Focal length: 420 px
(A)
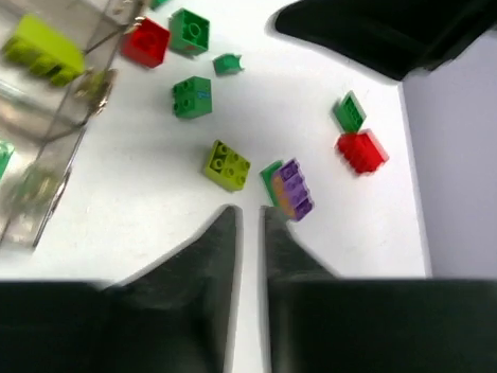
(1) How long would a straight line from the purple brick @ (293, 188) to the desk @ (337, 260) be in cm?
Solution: 15.1 centimeters
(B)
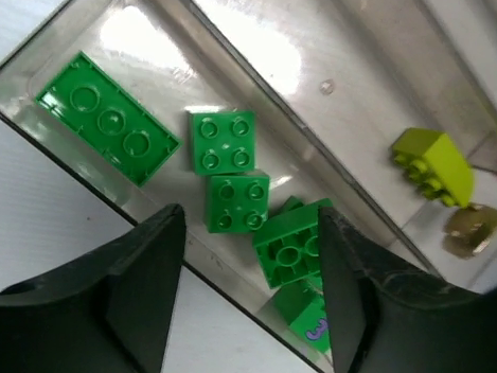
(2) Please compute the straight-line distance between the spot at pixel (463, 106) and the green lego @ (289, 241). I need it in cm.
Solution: Looks like 15.5 centimeters.
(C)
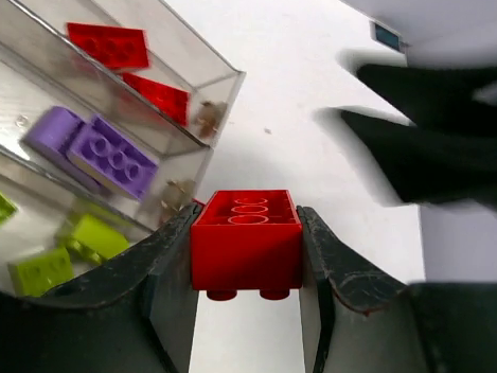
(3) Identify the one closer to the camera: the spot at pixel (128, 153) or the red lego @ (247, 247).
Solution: The red lego @ (247, 247).
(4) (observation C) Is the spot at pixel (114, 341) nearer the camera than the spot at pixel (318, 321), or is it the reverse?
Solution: The spot at pixel (114, 341) is closer to the camera.
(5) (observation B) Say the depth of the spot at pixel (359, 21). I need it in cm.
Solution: Estimated at 23.7 centimeters.
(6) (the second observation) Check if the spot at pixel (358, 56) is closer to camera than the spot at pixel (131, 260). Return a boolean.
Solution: False
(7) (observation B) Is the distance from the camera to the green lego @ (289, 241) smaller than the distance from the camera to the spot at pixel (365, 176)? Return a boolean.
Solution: True
